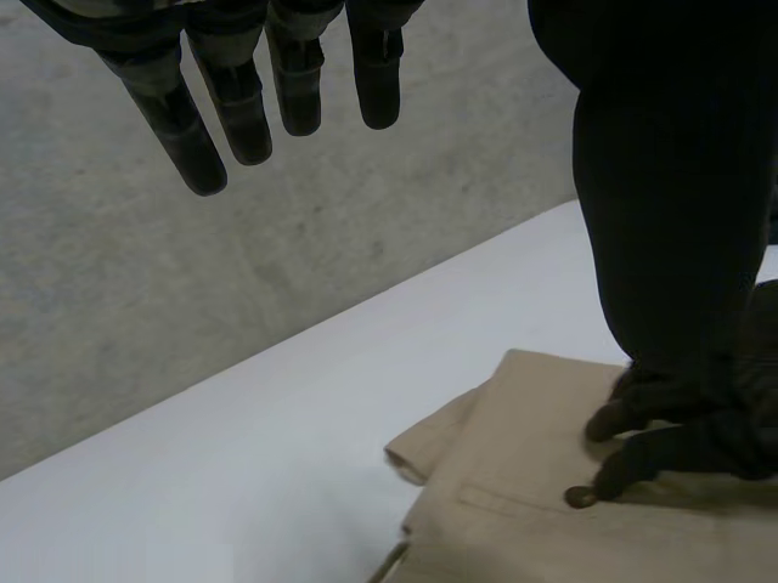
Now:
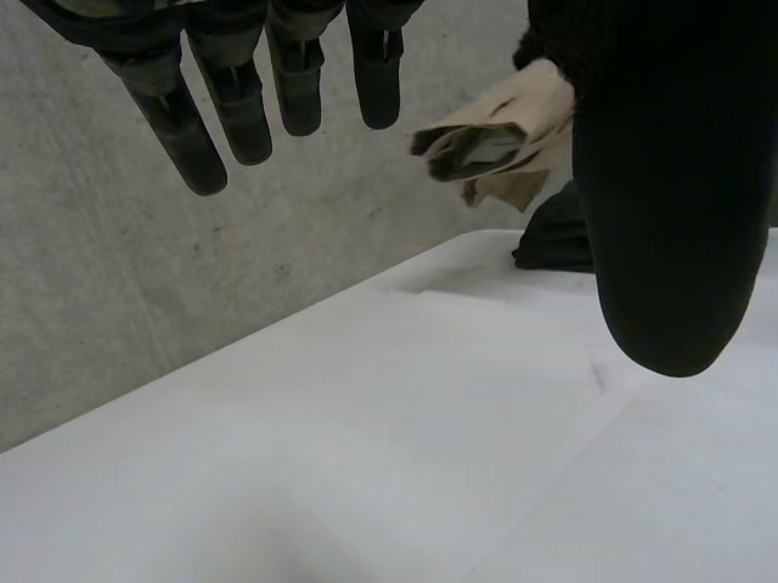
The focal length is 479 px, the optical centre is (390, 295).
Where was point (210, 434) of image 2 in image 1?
[319, 399]
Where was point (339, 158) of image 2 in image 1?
[432, 134]
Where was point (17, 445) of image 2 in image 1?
[158, 402]
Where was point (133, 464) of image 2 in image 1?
[253, 423]
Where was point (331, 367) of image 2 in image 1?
[427, 341]
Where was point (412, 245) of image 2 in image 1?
[505, 219]
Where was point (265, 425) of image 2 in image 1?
[368, 394]
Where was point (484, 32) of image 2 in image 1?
out of view
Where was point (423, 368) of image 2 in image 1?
[520, 344]
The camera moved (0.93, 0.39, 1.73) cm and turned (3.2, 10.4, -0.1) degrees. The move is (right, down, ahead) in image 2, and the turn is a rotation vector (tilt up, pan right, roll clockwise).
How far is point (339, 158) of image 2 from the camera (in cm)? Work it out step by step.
In image 1: (432, 134)
Lens distortion: small
Without the rotation = (432, 134) rotated by (-3.2, -10.4, 0.1) degrees = (345, 163)
Disparity in x = 345 - 339 = 6 px, too small to triangulate
Estimated depth: about 81.0 cm
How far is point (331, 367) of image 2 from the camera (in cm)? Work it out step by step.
In image 1: (427, 341)
Lens distortion: small
Without the rotation = (427, 341) rotated by (-3.2, -10.4, 0.1) degrees = (340, 368)
Disparity in x = 340 - 331 = 9 px, too small to triangulate
Estimated depth: about 54.8 cm
